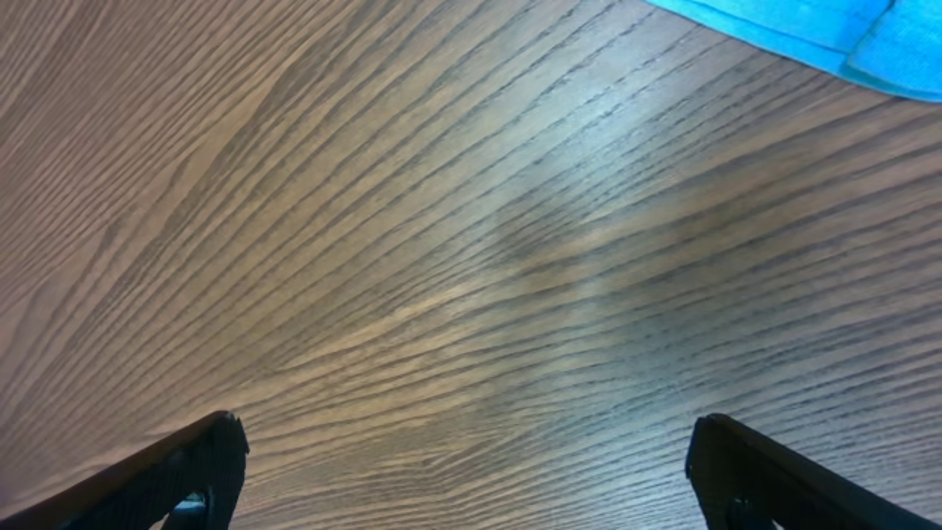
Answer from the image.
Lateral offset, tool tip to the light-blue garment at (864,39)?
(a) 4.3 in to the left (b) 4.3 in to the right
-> (b) 4.3 in to the right
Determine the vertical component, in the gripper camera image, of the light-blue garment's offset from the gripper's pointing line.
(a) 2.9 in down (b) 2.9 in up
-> (b) 2.9 in up
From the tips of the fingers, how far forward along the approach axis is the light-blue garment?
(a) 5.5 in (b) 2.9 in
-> (b) 2.9 in
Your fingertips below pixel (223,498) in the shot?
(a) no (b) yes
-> (a) no
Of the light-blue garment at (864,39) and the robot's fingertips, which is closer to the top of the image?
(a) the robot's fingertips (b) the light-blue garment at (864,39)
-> (b) the light-blue garment at (864,39)
